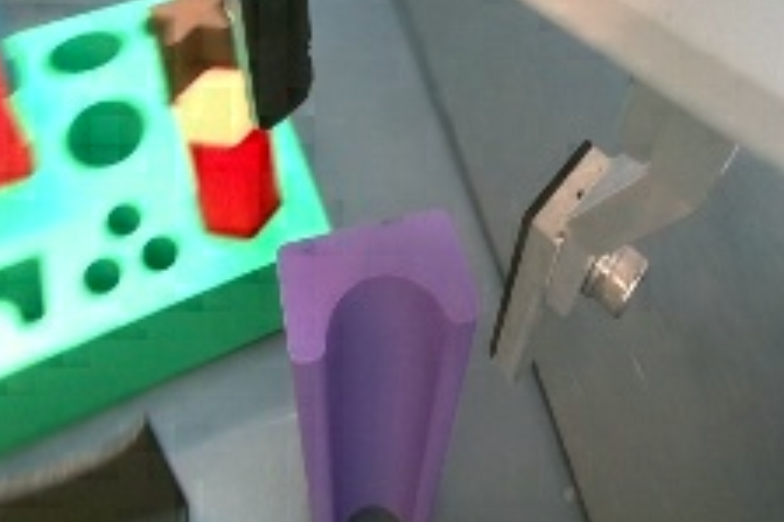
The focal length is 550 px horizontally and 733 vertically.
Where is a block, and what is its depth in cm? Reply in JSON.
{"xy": [379, 320], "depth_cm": 18.6}
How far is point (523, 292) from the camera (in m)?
0.122
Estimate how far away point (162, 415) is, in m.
0.316
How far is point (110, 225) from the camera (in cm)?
32.1
